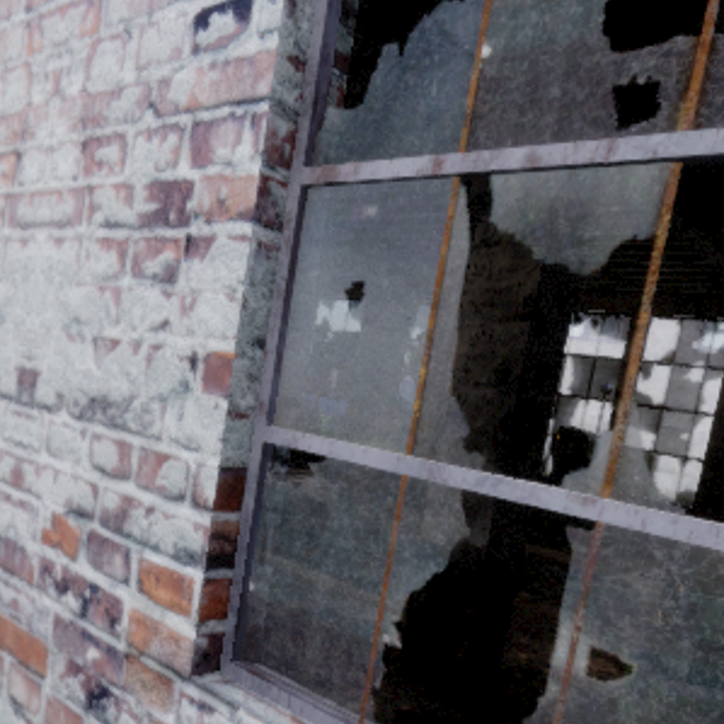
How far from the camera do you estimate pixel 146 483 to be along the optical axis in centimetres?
259

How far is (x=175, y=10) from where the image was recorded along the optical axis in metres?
2.77

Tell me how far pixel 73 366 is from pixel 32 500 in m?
0.60

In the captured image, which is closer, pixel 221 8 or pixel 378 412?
pixel 221 8

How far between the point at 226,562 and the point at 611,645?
5988 mm

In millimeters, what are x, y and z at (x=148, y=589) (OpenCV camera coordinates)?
(-726, 780, 2511)

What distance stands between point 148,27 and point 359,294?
15753 mm

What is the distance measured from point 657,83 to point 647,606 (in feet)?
19.6

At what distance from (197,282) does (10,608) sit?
1.71 m

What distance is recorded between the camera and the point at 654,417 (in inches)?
935

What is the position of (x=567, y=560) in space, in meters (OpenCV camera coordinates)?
(3.17, 3.12, 11.71)

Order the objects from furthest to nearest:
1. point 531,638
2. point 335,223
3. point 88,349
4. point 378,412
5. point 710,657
1. point 378,412
2. point 335,223
3. point 531,638
4. point 88,349
5. point 710,657

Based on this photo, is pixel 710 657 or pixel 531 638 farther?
pixel 531 638

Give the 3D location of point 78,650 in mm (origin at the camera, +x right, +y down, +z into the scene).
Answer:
(-1076, 1095, 2746)

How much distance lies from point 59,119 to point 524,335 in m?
3.08

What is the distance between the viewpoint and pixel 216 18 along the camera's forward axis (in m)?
2.62

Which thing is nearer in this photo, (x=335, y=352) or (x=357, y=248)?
(x=357, y=248)

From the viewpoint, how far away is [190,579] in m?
2.38

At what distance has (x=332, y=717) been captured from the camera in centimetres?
209

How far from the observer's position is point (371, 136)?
8.28 metres

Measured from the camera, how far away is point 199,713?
2273mm

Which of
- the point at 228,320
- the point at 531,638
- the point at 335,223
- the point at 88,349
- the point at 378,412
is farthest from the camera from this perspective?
the point at 378,412

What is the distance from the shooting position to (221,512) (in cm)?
238
